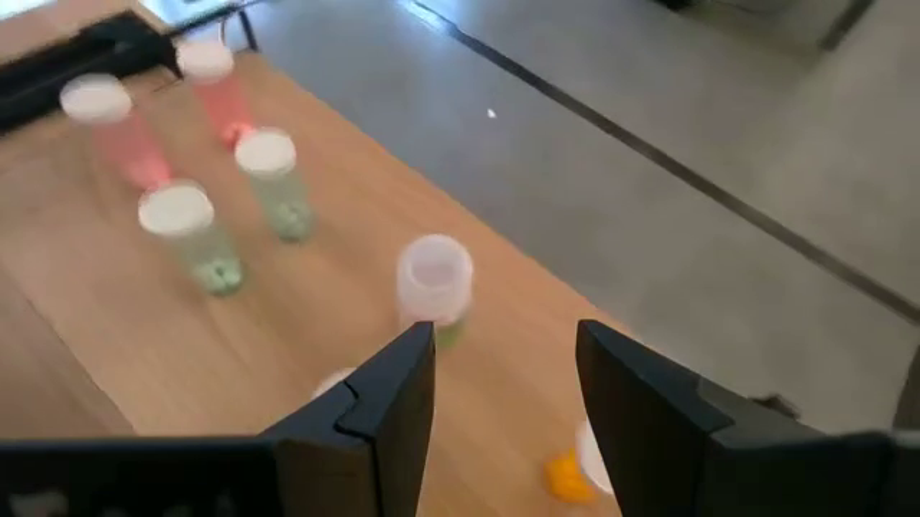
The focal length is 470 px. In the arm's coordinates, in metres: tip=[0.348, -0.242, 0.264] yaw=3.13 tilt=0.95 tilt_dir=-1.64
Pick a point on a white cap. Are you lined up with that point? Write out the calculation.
White cap: pixel (97, 102)
Where the gripper would land, going straight down: (471, 449)
Error right in the image ≈ -0.184 m
Error up in the image ≈ 0.138 m
Image right, in the arm's axes = (cos(yaw), sin(yaw)) = (cos(3.13), sin(3.13)) = (-1.000, 0.012)
Image up, in the arm's axes = (-sin(yaw), cos(yaw)) = (-0.012, -1.000)
Move = error right × image right + error up × image up = -0.184 × (-1.000, 0.012) + 0.138 × (-0.012, -1.000) = (0.182, -0.140) m
Target = tip + move = (0.348, -0.242) + (0.182, -0.140) = (0.530, -0.382) m
Length of the move = √(0.182² + (-0.140)²) = 0.230 m
Lined up (within 0.02 m)? 0.230 ≥ 0.02, so no
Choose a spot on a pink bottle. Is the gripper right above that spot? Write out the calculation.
Pink bottle: pixel (203, 56)
Where the gripper would land, going straight down: (471, 449)
Error right in the image ≈ -0.146 m
Error up in the image ≈ 0.176 m
Image right, in the arm's axes = (cos(yaw), sin(yaw)) = (cos(3.13), sin(3.13)) = (-1.000, 0.012)
Image up, in the arm's axes = (-sin(yaw), cos(yaw)) = (-0.012, -1.000)
Move = error right × image right + error up × image up = -0.146 × (-1.000, 0.012) + 0.176 × (-0.012, -1.000) = (0.144, -0.178) m
Target = tip + move = (0.348, -0.242) + (0.144, -0.178) = (0.492, -0.420) m
Length of the move = √(0.144² + (-0.178)²) = 0.229 m
Lined up (within 0.02 m)? 0.229 ≥ 0.02, so no
